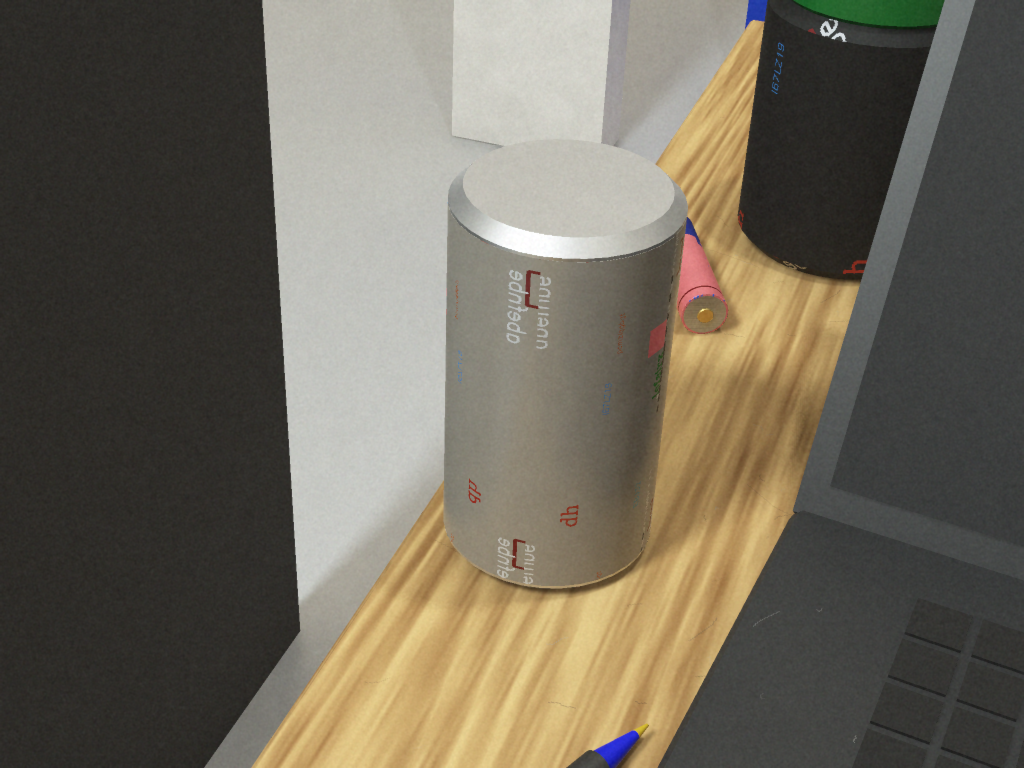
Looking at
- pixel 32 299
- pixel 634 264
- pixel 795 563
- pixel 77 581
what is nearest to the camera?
pixel 634 264

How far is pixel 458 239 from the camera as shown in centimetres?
40.2

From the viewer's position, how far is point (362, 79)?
7.411ft

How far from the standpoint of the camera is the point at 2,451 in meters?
0.81

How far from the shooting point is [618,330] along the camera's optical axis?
15.78 inches

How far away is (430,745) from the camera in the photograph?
403 mm

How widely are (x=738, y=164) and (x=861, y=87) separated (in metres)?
0.14

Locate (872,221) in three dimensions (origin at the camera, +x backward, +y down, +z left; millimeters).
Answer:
(-593, -64, -143)

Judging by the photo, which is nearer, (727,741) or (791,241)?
(727,741)

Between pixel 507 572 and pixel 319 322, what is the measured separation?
4.181 feet

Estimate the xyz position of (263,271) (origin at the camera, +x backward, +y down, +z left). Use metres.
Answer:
(-1.065, -0.080, 0.177)

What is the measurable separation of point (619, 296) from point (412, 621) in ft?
0.39

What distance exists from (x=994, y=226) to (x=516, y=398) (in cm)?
16.0

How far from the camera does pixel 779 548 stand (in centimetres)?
45.6

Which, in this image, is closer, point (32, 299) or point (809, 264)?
point (809, 264)

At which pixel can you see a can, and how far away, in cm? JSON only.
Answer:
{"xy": [557, 357], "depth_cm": 40.2}

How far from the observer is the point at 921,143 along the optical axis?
0.46m

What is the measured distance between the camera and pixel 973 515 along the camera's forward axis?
17.86 inches
